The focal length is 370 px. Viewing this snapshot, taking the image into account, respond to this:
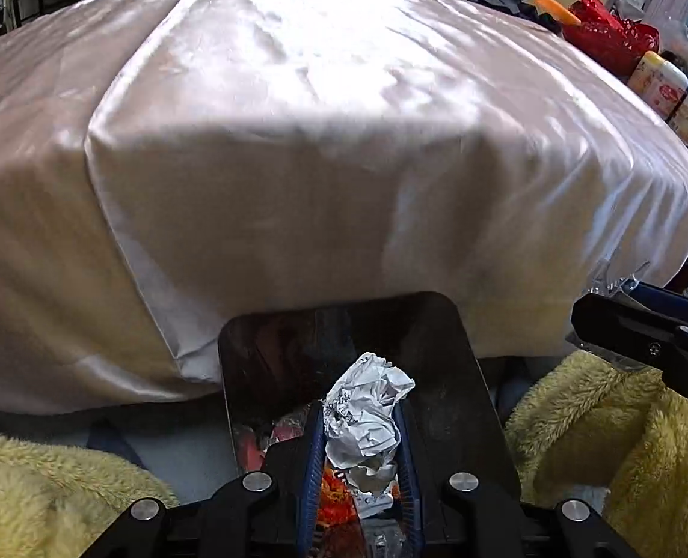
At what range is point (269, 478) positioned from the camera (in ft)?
0.24

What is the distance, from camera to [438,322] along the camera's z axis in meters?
0.29

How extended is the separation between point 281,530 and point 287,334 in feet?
0.68

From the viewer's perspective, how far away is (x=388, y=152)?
0.597 feet

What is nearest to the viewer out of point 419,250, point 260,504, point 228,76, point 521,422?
point 260,504

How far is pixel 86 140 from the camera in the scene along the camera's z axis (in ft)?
0.45

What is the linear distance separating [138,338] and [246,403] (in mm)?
99

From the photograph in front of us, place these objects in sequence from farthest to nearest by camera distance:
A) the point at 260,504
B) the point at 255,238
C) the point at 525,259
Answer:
1. the point at 525,259
2. the point at 255,238
3. the point at 260,504

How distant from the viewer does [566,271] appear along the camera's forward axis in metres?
0.30

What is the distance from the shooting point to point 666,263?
1.037ft

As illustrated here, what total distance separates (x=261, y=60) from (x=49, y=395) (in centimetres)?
34.7

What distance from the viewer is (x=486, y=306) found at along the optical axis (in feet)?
1.10

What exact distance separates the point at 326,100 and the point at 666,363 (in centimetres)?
18.0

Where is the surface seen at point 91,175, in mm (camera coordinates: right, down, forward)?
(-124, -54, 147)

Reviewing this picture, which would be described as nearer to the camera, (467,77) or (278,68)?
(278,68)

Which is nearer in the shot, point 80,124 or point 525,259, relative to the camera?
point 80,124

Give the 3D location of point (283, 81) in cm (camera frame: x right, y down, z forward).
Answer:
(-3.3, -10.6, 17.7)

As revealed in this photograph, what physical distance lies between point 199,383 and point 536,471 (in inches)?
14.64

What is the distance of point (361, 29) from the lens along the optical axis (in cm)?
25.7

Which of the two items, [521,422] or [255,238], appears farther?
[521,422]

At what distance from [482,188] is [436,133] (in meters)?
0.05

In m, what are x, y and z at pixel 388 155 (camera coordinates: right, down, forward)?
(0.022, -0.064, 0.184)

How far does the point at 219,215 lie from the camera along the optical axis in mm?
191
